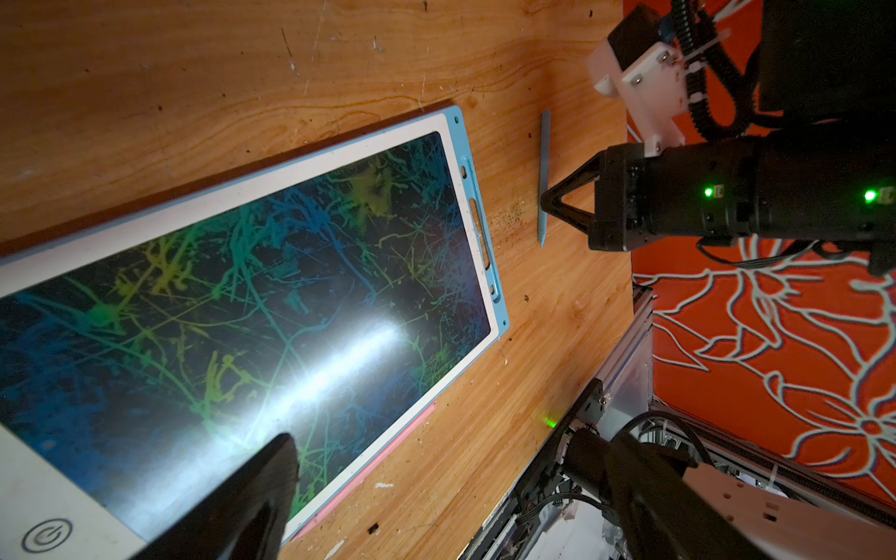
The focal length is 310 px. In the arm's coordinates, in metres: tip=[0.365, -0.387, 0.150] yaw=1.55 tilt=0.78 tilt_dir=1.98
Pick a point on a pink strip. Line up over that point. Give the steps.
Pink strip: at (365, 471)
Going straight down, the gripper lands at: (314, 335)
Error right in the picture: about 0.028 m
Error up in the picture: about -0.104 m
Picture right, in the arm's axes = (cos(yaw), sin(yaw)) = (cos(1.55), sin(1.55)) = (0.021, 1.000)
Picture up, in the arm's axes = (-sin(yaw), cos(yaw)) = (-1.000, 0.021)
Move = error right * picture right + error up * picture up = 0.028 * (0.021, 1.000) + (-0.104) * (-1.000, 0.021) = (0.105, 0.026) m
New position = tip + move = (0.365, -0.387) + (0.105, 0.026) = (0.470, -0.361) m
Length of the move = sqrt(0.105^2 + 0.026^2) = 0.108 m
Lined up already (within 0.02 m)? 0.108 >= 0.02, so no
